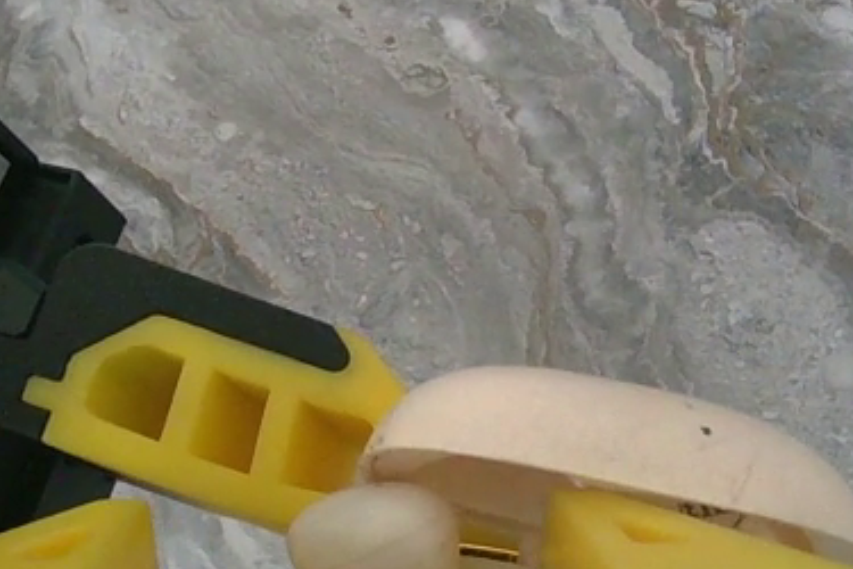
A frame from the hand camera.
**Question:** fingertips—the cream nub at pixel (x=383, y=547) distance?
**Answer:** That's about 0.7 centimeters.

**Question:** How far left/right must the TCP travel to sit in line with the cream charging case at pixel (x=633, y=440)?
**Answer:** 2.7 centimeters to the right.

